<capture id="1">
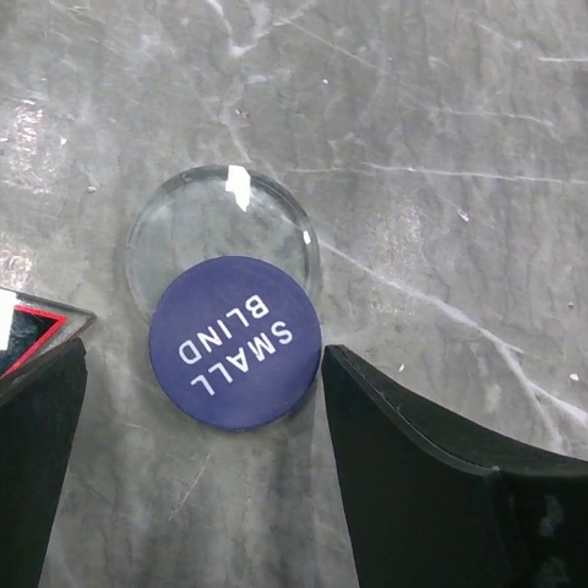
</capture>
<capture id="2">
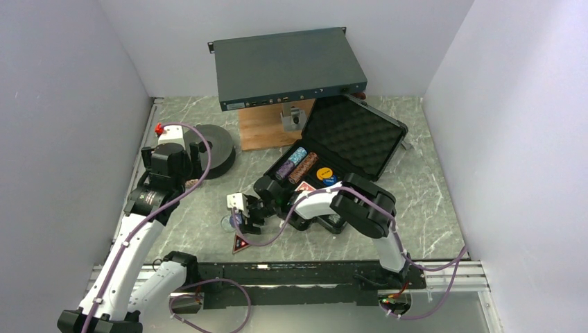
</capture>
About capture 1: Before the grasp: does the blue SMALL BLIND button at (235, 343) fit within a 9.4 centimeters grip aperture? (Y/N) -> Y
